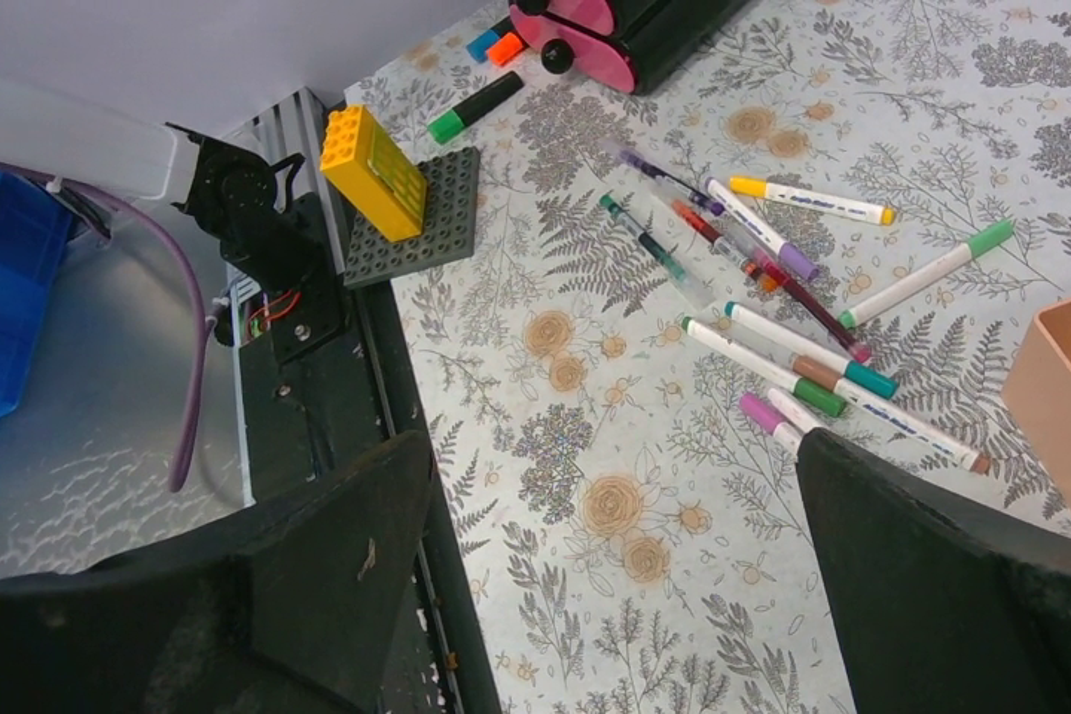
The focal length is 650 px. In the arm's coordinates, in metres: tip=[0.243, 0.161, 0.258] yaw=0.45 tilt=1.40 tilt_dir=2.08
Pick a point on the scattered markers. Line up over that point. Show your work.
Scattered markers: pixel (795, 341)
Where the gripper would land: (760, 608)
Offset right in the image ≈ 0.041 m
Offset up in the image ≈ 0.161 m
Image right, in the arm's axes = (cos(yaw), sin(yaw)) = (cos(0.45), sin(0.45)) = (0.900, 0.435)
Image up, in the arm's axes = (-sin(yaw), cos(yaw)) = (-0.435, 0.900)
Move = offset right · image right + offset up · image up = 0.041 · (0.900, 0.435) + 0.161 · (-0.435, 0.900) = (-0.033, 0.163) m
Target = tip + move = (0.243, 0.161) + (-0.033, 0.163) = (0.210, 0.324) m
Length of the move = √((-0.033)² + 0.163²) = 0.166 m
Lined up before the move (within 0.02 m)? 0.166 ≥ 0.02, so no
